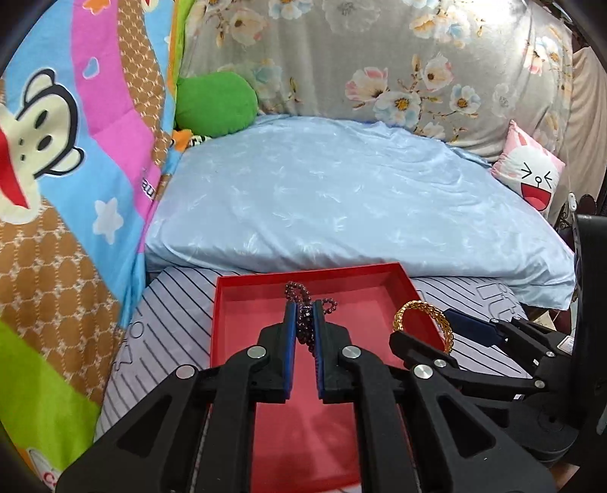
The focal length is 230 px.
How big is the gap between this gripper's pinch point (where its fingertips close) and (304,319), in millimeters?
8

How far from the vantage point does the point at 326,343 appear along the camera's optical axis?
85 millimetres

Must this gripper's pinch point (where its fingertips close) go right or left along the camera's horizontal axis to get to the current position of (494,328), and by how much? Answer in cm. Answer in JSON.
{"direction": "right", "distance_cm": 13.9}

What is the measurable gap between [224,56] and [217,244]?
86.9 cm

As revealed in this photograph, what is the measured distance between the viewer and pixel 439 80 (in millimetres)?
680

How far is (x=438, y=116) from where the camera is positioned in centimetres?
82.4

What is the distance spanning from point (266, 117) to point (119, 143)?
2.357 feet

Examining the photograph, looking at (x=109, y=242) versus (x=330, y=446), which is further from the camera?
(x=109, y=242)

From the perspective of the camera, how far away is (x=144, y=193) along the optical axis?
12.99 inches

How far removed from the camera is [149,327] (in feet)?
0.802

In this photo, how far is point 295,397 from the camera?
206 millimetres

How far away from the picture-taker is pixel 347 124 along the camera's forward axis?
2.806 feet

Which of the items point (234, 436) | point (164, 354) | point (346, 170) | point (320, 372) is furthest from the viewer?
point (346, 170)

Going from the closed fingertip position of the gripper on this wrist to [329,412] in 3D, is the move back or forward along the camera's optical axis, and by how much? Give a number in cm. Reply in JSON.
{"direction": "forward", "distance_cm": 6.4}

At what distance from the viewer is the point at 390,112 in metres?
0.856

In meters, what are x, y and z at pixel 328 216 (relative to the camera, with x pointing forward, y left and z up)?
(0.388, -0.042, 0.051)

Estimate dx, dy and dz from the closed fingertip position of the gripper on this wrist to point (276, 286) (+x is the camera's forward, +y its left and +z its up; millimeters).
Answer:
(154, 33, -14)

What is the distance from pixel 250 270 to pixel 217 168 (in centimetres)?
30.6

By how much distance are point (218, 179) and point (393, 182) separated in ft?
1.314

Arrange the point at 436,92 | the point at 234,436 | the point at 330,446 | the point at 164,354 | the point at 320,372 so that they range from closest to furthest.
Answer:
1. the point at 234,436
2. the point at 320,372
3. the point at 330,446
4. the point at 164,354
5. the point at 436,92

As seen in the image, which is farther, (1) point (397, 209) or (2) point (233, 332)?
(1) point (397, 209)

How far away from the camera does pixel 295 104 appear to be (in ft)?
2.812

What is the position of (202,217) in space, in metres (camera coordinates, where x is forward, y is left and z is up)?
(0.359, 0.166, 0.048)

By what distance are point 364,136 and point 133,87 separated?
0.760 m

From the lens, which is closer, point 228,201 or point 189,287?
point 189,287

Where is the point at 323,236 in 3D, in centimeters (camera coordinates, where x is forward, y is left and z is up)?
(34.9, -3.0, 1.5)

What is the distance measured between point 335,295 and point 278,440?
0.651ft
